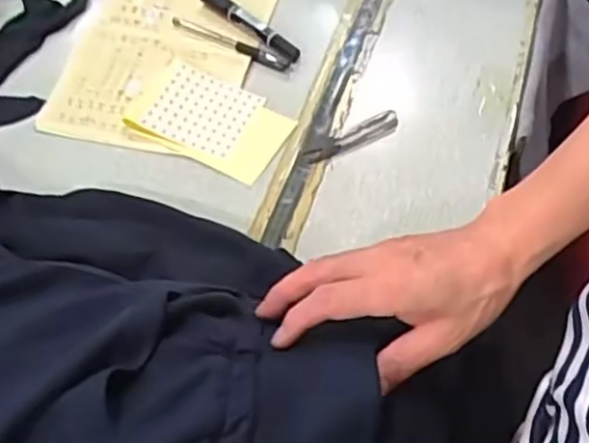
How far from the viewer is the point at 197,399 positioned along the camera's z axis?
0.371 metres

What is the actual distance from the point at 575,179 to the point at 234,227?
317mm

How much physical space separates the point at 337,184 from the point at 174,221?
155mm

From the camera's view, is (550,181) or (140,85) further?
(140,85)

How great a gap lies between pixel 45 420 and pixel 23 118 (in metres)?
0.458

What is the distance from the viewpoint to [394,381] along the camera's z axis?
0.420 meters

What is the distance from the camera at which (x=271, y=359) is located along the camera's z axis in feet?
1.389

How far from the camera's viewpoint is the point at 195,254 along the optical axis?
1.936 ft

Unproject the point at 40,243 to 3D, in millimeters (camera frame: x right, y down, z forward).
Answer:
(-204, 18, 577)

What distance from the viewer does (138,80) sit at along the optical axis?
74.1 cm

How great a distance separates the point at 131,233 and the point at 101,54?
25.8cm

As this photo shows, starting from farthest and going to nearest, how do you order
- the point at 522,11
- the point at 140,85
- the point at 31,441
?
the point at 522,11 > the point at 140,85 > the point at 31,441

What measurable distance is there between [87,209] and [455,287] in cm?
34.9

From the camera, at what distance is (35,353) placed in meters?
0.380

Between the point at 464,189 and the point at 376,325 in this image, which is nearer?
the point at 376,325

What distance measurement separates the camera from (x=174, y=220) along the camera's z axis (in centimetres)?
62.6

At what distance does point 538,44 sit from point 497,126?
0.137 m

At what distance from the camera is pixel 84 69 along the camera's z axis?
0.754 metres

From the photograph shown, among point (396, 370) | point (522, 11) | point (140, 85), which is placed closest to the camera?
point (396, 370)

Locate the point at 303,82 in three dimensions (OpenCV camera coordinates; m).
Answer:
(0.010, -0.147, 0.741)

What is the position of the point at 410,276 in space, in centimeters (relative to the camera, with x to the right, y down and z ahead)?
(6.8, 3.2, 40.6)

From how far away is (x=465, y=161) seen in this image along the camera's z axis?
660mm
